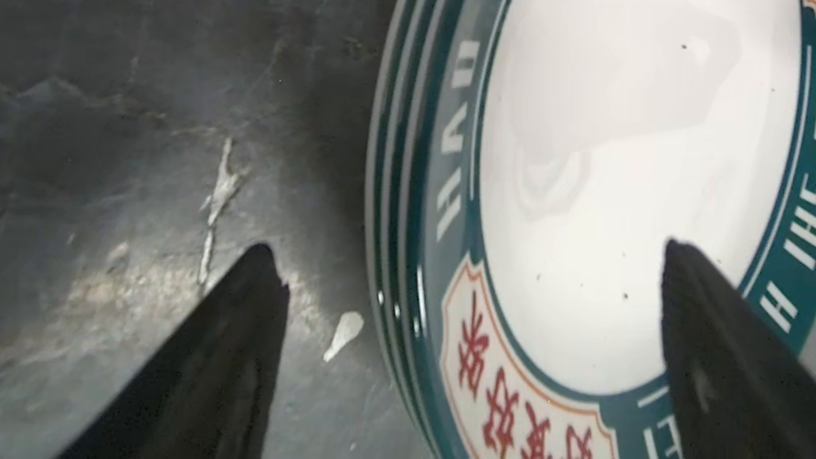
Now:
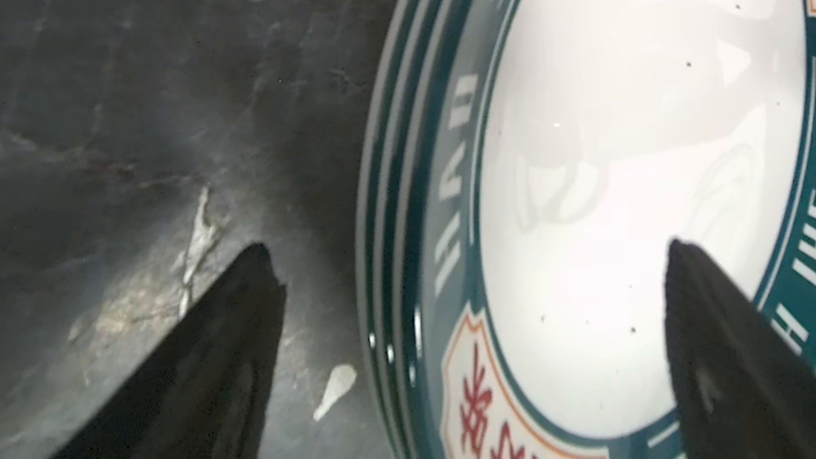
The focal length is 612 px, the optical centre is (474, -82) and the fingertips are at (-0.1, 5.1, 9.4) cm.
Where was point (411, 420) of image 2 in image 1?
[415, 367]
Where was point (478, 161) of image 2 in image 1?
[478, 125]
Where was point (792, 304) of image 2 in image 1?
[782, 281]
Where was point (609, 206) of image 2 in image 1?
[605, 177]
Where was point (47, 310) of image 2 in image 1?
[88, 239]
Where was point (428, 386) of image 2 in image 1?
[429, 328]
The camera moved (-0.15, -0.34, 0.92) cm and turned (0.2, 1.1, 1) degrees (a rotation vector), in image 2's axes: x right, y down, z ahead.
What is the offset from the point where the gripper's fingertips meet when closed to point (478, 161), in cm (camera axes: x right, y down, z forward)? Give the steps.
Match in image 1: (478, 125)
Lens distortion: small
With the camera's turn undone = (478, 125) rotated by (-0.2, -1.1, -1) degrees = (470, 127)
Disparity in y = 127 - 161 = -34 px
Pixels from centre = 127 - (-82) = 209 px
Depth = (focal length · move down - pixels from centre · move ahead) / disparity = (612 · (-0.34) - 209 · 0.92) / (-34) = (-208.08 - 192.28) / (-34) = -400.36 / (-34) = 11.8 cm
Right of the camera ≈ 0.1 cm
Down from the camera ≈ 4.4 cm
From the fingertips = (right, down, depth) - fingertips = (0.1, 4.4, 11.8) - (-0.1, 5.1, 9.4) = (0.2, -0.7, 2.4) cm
Between the fingers? no
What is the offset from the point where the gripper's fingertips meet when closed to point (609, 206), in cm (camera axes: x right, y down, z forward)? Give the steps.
Match in image 1: (605, 177)
Lens distortion: small
With the camera's turn undone = (605, 177) rotated by (-0.2, -1.1, -1) degrees = (597, 176)
Disparity in y = 176 - 206 = -30 px
Pixels from centre = 176 - (-82) = 258 px
Depth = (focal length · move down - pixels from centre · move ahead) / disparity = (612 · (-0.34) - 258 · 0.92) / (-30) = (-208.08 - 237.36) / (-30) = -445.44 / (-30) = 14.8 cm
Right of the camera ≈ 3.3 cm
Down from the camera ≈ 6.5 cm
From the fingertips = (right, down, depth) - fingertips = (3.3, 6.5, 14.8) - (-0.1, 5.1, 9.4) = (3.4, 1.4, 5.4) cm
Between the fingers? no
